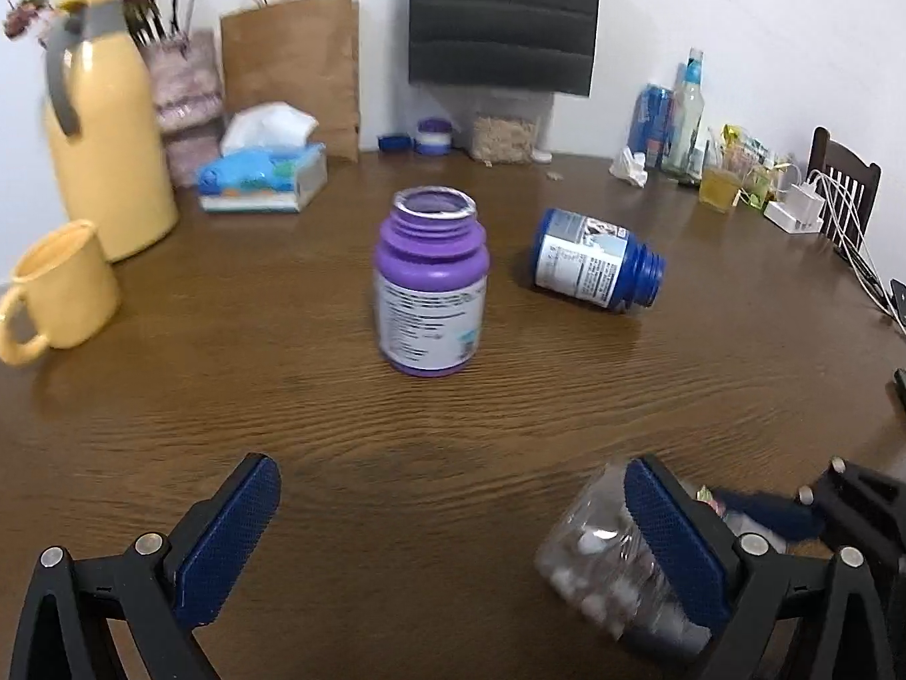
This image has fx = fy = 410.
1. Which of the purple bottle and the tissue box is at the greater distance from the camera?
tissue box
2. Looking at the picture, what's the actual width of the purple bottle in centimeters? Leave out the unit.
5.8
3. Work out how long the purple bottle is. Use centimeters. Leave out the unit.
10.7
